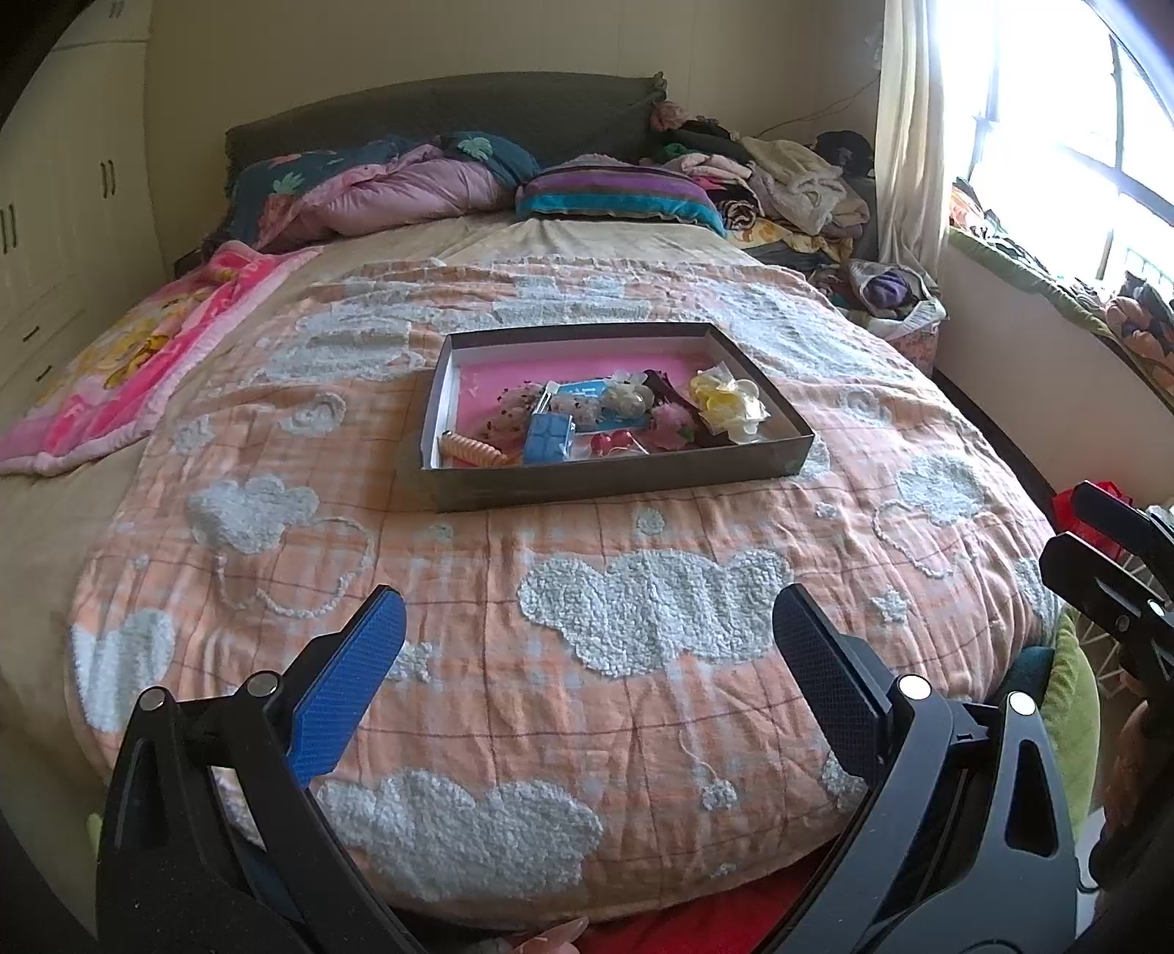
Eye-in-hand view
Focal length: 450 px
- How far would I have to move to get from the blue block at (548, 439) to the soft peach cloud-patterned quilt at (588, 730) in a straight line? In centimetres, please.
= 18.9
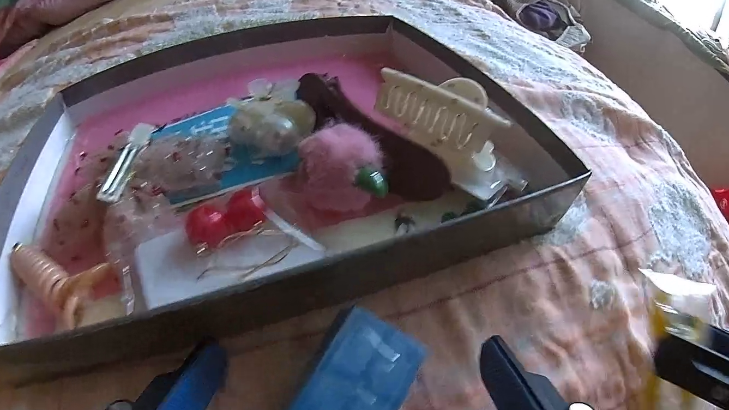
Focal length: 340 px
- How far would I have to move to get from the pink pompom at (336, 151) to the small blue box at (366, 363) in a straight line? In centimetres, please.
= 7.8
